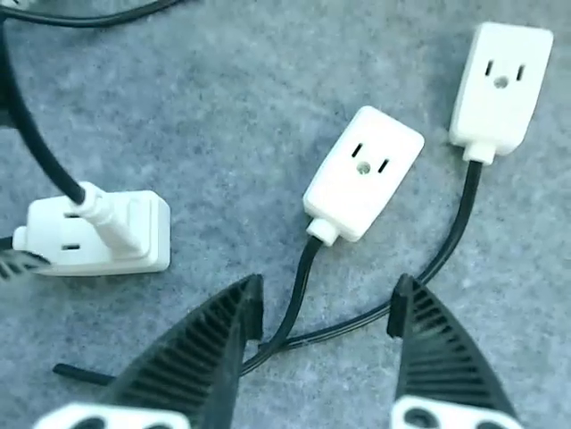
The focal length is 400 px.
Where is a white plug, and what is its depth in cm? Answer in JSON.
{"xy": [363, 170], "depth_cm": 16.1}
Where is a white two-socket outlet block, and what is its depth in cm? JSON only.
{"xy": [56, 234], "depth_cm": 15.2}
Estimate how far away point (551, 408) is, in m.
0.16
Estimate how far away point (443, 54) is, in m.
0.19
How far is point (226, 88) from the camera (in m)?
0.19
